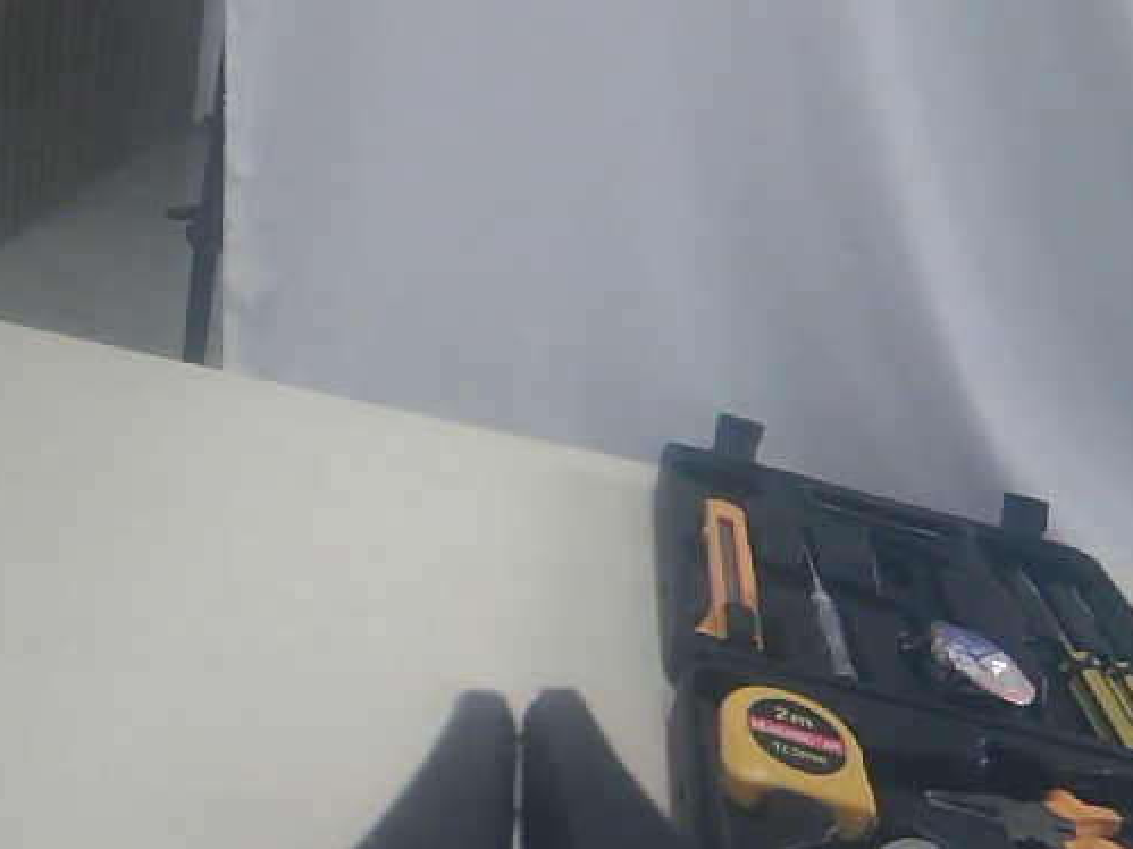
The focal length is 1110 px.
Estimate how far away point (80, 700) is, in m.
0.401
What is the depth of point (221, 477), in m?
0.544
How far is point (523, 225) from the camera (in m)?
0.660
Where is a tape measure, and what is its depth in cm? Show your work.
Position in the image: (782, 743)
Edge pixels: (721, 734), (868, 782)
Size in the image = sqrt((868 - 721)**2 + (782 - 734)**2) = 155 px
Actual size ~ 5.3 cm
Distance = focal length * actual size / size in the image = 1110 * 5.3 / 155 = 38.0 cm
